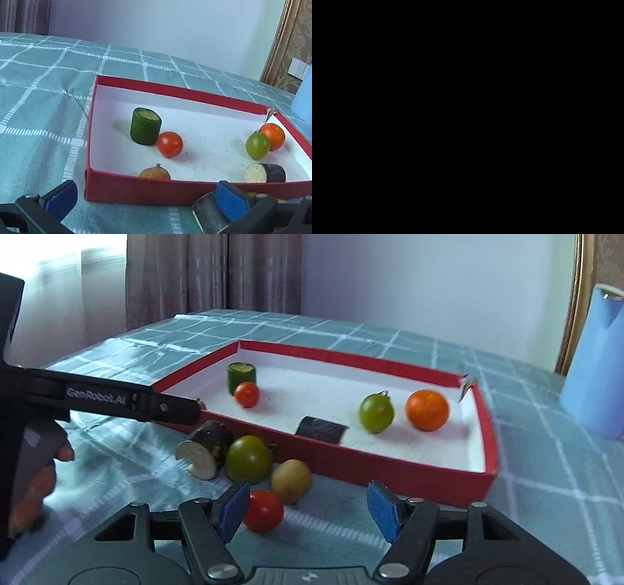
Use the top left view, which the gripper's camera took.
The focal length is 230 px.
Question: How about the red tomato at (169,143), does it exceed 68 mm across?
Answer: No.

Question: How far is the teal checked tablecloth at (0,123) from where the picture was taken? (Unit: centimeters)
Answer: About 21.3 cm from the camera.

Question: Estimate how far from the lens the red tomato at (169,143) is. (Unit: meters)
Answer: About 0.229 m from the camera.

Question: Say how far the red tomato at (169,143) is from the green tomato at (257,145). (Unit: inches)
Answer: It's about 4.9 in.

